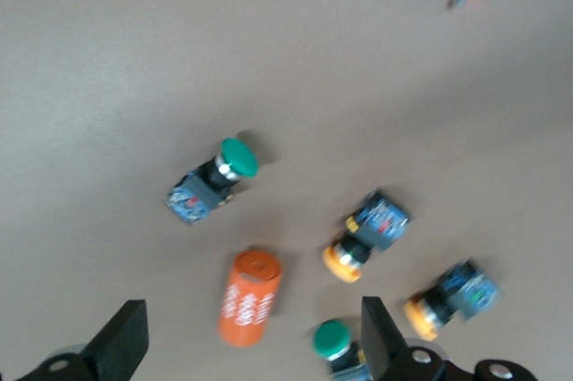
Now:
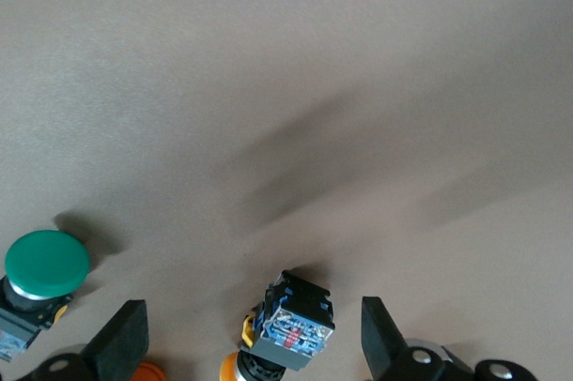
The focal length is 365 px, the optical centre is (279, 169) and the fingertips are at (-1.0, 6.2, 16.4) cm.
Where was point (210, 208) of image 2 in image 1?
[340, 138]
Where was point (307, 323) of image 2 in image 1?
[395, 217]
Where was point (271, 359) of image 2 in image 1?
[367, 242]
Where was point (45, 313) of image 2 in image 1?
[225, 193]
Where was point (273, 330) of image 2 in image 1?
[372, 220]
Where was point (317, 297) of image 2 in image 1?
[400, 204]
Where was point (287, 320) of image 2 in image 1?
[383, 213]
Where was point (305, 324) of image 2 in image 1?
[394, 217]
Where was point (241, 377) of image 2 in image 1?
[346, 254]
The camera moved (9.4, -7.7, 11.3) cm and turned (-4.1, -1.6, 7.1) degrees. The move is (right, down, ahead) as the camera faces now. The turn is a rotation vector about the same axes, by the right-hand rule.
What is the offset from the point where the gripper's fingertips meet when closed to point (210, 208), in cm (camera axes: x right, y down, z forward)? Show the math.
In image 1: (340, 138)
Lens distortion: small
Without the rotation = (340, 138) rotated by (4.1, 1.6, -7.1) degrees = (345, 103)
Parallax in x = 345 - 210 = 135 px
Pixels from centre = 345 - 279 = 66 px
Depth = (focal length * move right - pixels from centre * move ahead) / parallax = (365 * 9.4 - 66 * 11.3) / 135 = (3431 - 745.8) / 135 = 2685.2 / 135 = 19.9 cm
Right of the camera = (x - centre x) * depth / focal length = (210 - 279) * 19.9 / 365 = -3.8 cm
Down from the camera = (y - centre y) * depth / focal length = (208 - 169) * 19.9 / 365 = 2.1 cm
From the fingertips = (right, down, depth) - fingertips = (-3.8, 2.1, 19.9) - (-1.0, 6.2, 16.4) = (-2.8, -4.1, 3.5) cm
Would the fingertips close on that exact spot? no
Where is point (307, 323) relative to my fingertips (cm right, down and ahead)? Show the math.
In image 1: (395, 217)
Lens distortion: small
Without the rotation = (395, 217) rotated by (4.1, 1.6, -7.1) degrees = (409, 176)
Parallax in y = 176 - 323 = -147 px
Pixels from centre = 176 - 169 = 7 px
Depth = (focal length * move down - pixels from centre * move ahead) / parallax = (365 * (-7.7) - 7 * 11.3) / (-147) = (-2810.5 - 79.1) / (-147) = -2889.6 / (-147) = 19.7 cm
Right of the camera = (x - centre x) * depth / focal length = (307 - 279) * 19.7 / 365 = 1.5 cm
Down from the camera = (y - centre y) * depth / focal length = (323 - 169) * 19.7 / 365 = 8.3 cm
From the fingertips = (right, down, depth) - fingertips = (1.5, 8.3, 19.7) - (-1.0, 6.2, 16.4) = (2.5, 2.1, 3.3) cm
Would the fingertips close on that exact spot? no
